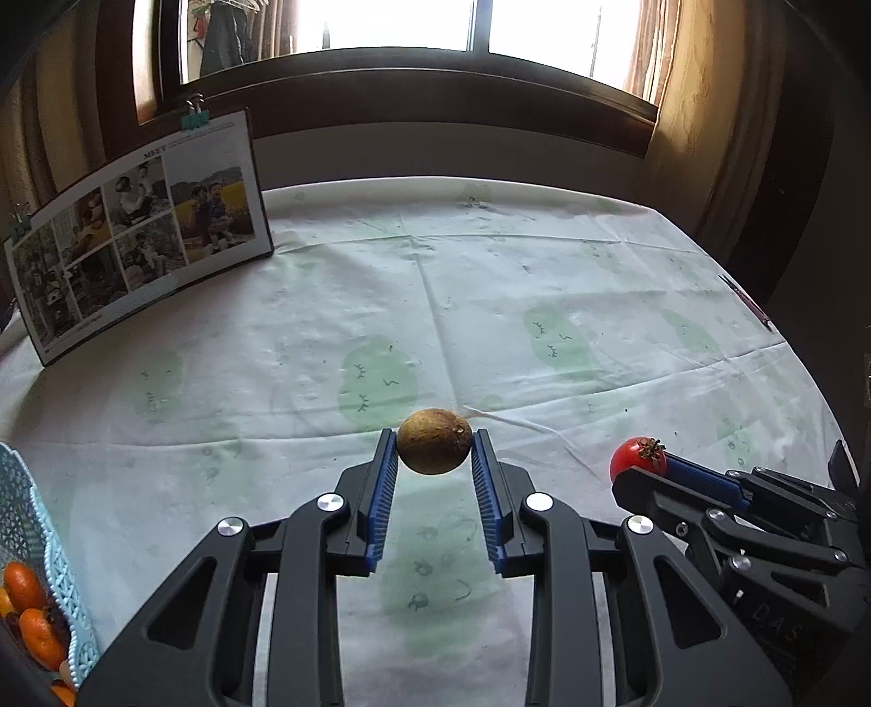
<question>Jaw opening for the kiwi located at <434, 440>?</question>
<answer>26 mm.</answer>
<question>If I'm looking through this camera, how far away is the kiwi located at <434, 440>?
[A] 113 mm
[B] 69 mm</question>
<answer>[A]</answer>
